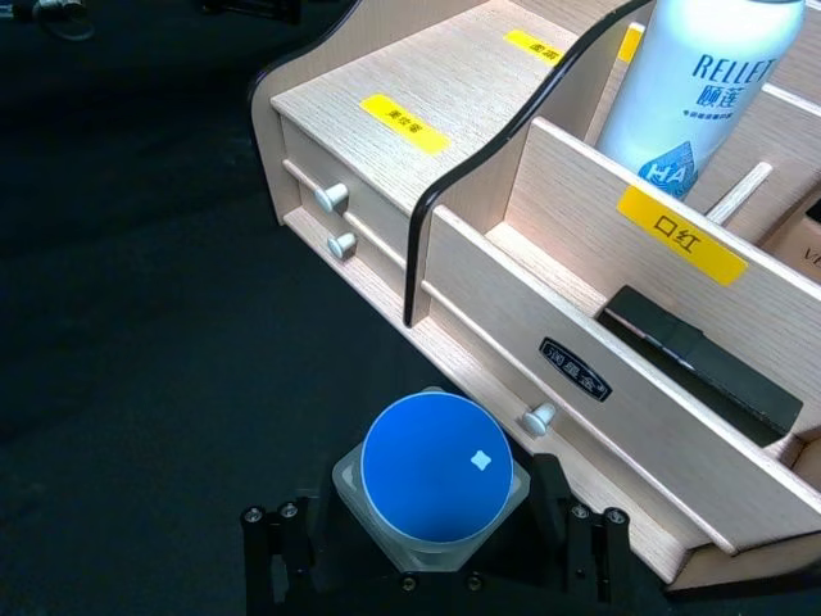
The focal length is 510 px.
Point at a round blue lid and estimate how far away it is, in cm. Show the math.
Position in the image: (438, 461)
Edges: (362, 467), (512, 467)
Size in pixels = 512 - 362 = 150 px
True size ~ 5.2 cm
Depth = focal length * true size / size in pixels = 510 * 5.2 / 150 = 17.7 cm
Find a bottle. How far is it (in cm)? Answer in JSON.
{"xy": [708, 54], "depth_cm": 15.6}
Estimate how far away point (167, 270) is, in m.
0.287
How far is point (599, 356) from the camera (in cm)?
17.2
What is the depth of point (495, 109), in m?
0.248
